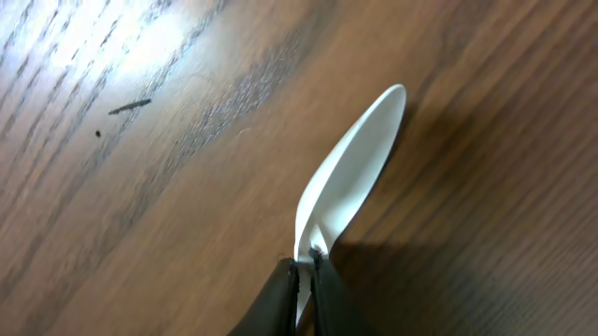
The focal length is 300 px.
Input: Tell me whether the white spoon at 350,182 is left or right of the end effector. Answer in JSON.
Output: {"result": "right"}
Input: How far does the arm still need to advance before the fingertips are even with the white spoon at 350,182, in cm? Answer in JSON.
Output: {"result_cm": 2.0}
